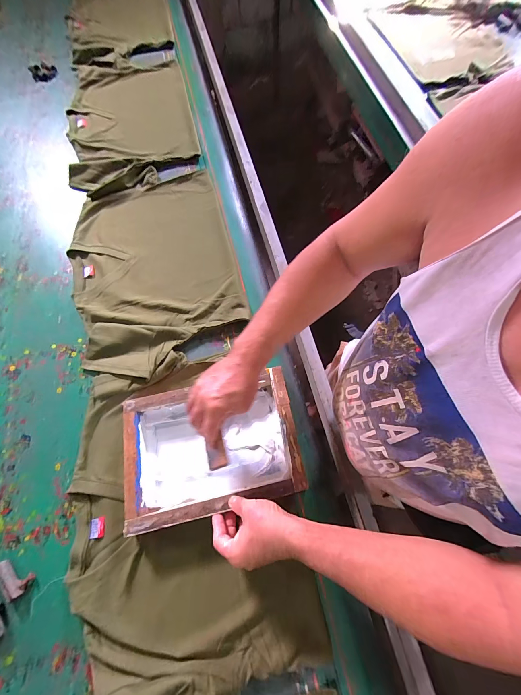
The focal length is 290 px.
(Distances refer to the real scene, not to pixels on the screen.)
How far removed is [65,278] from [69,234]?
5.49 inches

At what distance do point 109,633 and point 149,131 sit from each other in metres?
1.235

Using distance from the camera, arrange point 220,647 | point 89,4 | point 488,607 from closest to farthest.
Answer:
point 488,607, point 220,647, point 89,4

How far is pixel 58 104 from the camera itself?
0.965 m

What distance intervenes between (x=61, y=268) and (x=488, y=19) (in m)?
1.668

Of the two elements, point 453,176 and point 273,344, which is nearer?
point 453,176

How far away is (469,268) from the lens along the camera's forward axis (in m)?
0.239

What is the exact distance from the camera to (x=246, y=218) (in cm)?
79.2

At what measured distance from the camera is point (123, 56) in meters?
1.020

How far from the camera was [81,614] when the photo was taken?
1.475ft

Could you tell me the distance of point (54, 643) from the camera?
0.451 meters

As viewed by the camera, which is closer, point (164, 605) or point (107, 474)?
point (164, 605)

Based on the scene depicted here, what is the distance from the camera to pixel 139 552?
487mm

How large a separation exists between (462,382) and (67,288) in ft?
2.595

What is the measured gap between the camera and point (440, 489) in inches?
12.69

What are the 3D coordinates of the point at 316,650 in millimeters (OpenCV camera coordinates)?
(85, 459, 438)

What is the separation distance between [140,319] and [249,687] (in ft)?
2.149

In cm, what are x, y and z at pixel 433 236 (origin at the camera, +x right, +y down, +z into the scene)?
(16.2, -10.4, 27.1)

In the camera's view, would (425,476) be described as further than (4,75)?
No

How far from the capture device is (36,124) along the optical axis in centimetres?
94.0

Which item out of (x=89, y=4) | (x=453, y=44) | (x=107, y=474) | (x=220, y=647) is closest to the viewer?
(x=220, y=647)

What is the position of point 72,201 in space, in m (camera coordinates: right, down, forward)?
(-0.520, -0.402, 0.798)

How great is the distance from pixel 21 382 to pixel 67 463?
20.6 cm
